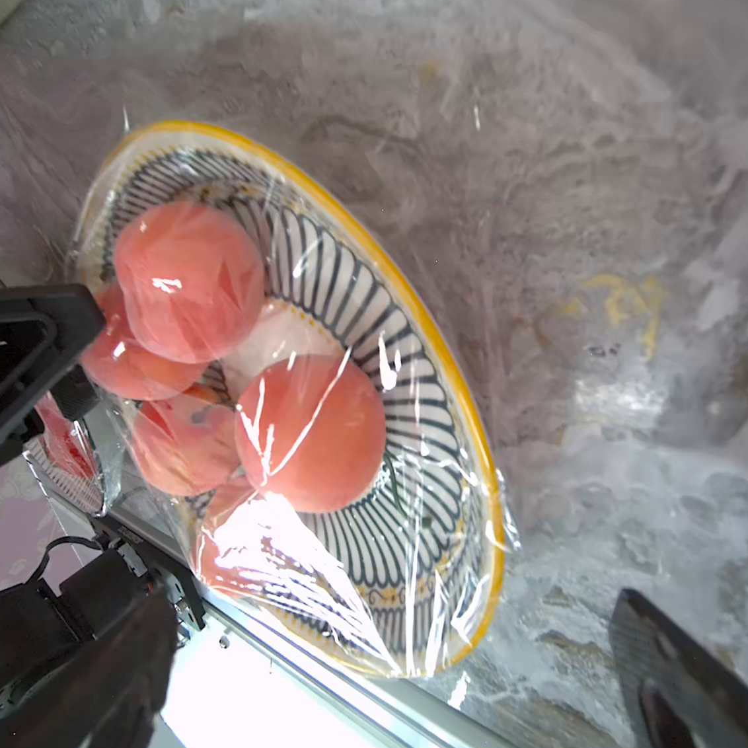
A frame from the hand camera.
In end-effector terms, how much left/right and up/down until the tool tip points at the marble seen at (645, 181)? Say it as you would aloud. Right fifty-six millimetres / up seventy-eight millimetres
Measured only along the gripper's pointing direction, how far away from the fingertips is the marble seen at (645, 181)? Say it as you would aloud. Forty-two millimetres
